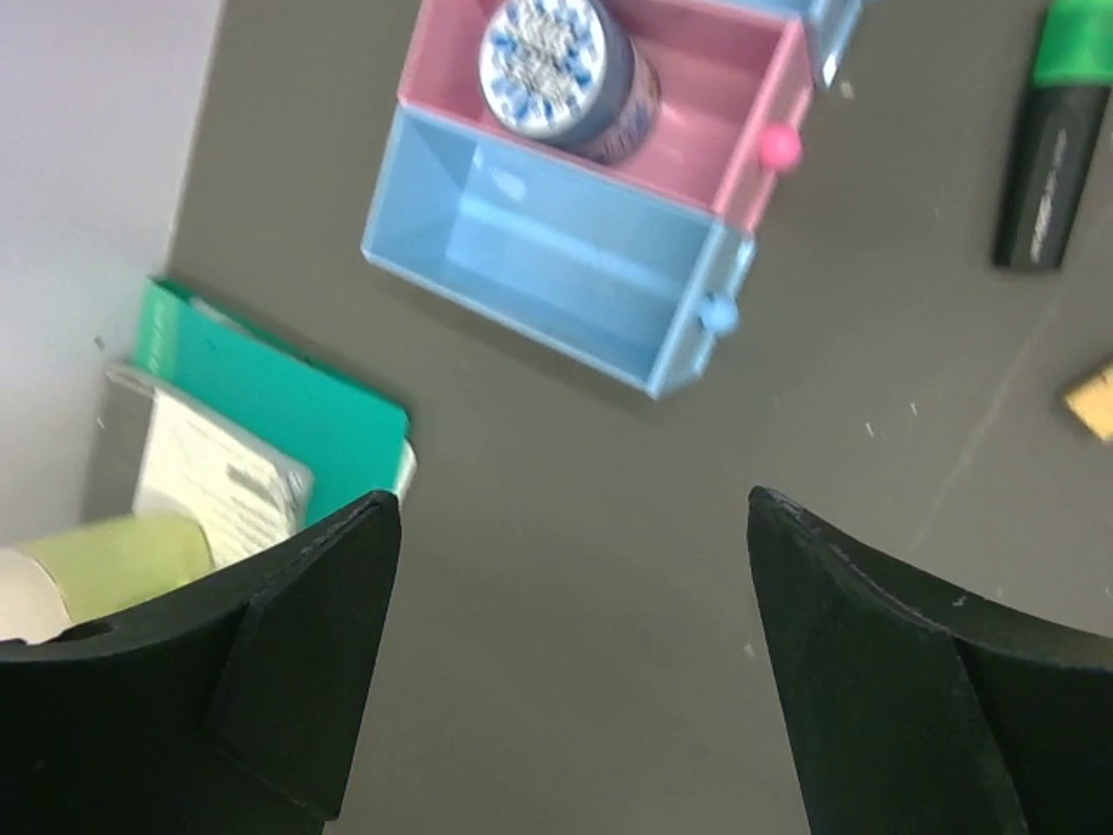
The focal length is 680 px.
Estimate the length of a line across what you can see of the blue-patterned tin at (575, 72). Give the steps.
Physical span ≈ 8.7 cm
Edges: (484, 41), (658, 102)
Span in the image = sqrt((658 - 484)^2 + (102 - 41)^2) = 184 px
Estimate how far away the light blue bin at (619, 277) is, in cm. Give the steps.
Physical span ≈ 18.3 cm
Edges: (378, 191), (734, 326)
Span in the image = sqrt((734 - 378)^2 + (326 - 191)^2) = 381 px
Distance from the camera = focal length * physical span / span in the image = 680 * 18.3 / 381 = 32.7 cm
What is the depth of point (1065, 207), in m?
0.270
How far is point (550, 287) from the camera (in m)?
0.373
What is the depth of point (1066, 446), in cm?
28.9
